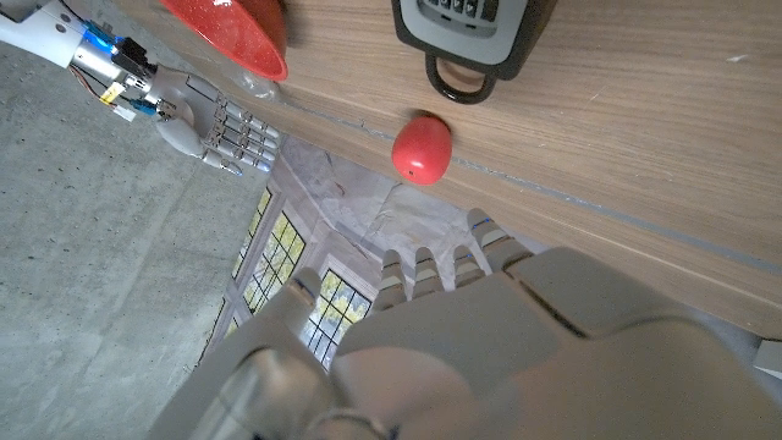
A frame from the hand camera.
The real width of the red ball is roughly 0.074 meters.
